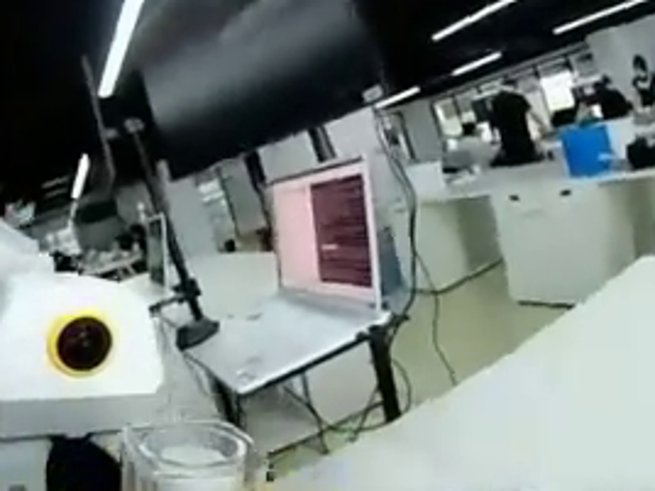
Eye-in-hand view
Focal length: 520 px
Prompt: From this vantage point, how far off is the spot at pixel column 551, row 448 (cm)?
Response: 54.2 centimetres

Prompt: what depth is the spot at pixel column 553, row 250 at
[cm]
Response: 279.1 centimetres

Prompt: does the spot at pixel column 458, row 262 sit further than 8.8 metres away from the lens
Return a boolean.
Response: false

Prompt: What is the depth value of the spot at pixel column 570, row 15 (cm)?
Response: 501.6 centimetres

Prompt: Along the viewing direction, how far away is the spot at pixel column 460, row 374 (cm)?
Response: 245.4 centimetres

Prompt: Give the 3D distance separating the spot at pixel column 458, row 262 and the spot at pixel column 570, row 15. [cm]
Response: 346.4 centimetres

